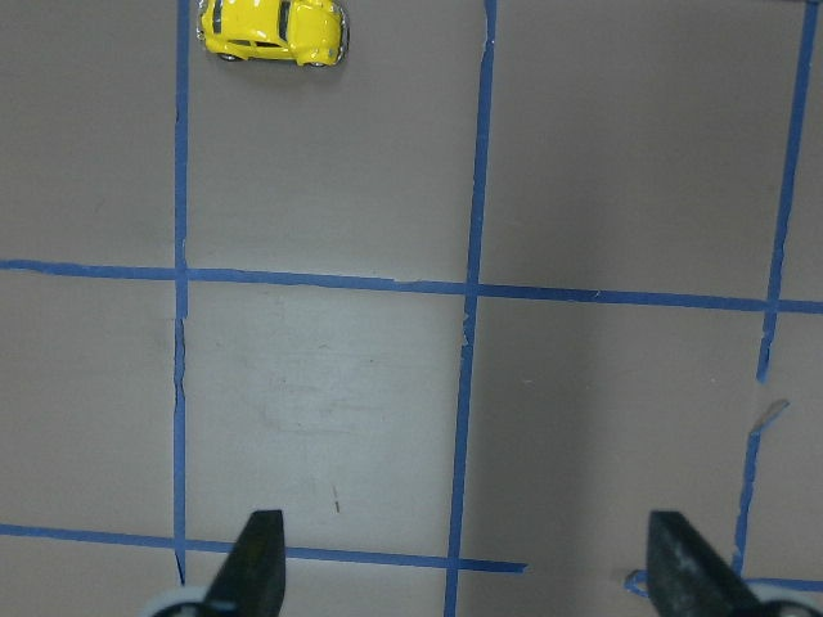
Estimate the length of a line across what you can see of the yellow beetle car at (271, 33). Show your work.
Actual span: about 11.3 cm
Endpoints: (198, 33), (349, 33)
Apparent span = 349 - 198 = 151 px
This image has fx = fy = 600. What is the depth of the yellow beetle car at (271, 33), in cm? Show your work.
Distance = focal length * actual span / apparent span = 600 * 11.3 / 151 = 44.9 cm
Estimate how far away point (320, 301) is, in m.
0.49
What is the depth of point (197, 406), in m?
0.51
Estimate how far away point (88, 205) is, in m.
0.49
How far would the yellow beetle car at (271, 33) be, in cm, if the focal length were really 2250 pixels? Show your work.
Distance = focal length * actual span / apparent span = 2250 * 11.3 / 151 = 168.4 cm
